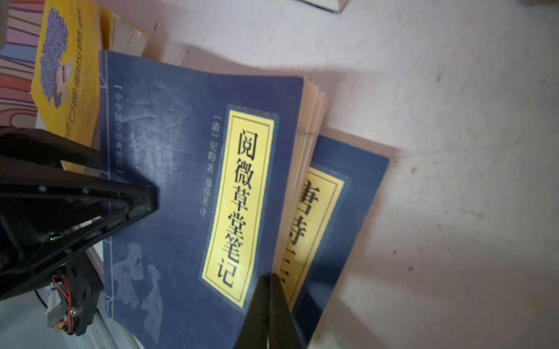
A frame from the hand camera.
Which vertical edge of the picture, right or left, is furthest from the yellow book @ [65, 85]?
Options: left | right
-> right
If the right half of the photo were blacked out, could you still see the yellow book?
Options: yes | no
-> yes
